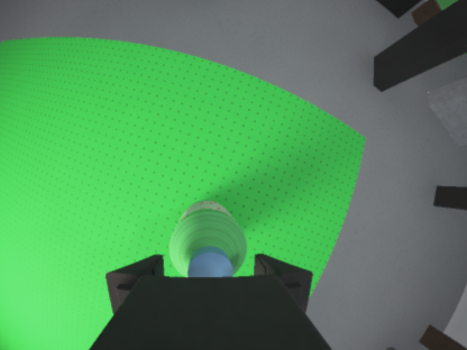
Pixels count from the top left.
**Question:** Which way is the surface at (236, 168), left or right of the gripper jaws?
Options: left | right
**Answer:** right

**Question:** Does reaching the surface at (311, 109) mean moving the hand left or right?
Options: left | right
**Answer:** right

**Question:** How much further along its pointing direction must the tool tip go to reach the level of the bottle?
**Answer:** 10 millimetres

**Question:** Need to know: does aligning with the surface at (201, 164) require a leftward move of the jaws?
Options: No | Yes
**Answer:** Yes

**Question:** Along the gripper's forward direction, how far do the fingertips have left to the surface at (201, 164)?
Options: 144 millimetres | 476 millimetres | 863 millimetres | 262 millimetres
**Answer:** 144 millimetres

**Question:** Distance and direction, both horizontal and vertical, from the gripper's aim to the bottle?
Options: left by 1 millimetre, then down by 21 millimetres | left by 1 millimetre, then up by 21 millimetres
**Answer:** left by 1 millimetre, then up by 21 millimetres

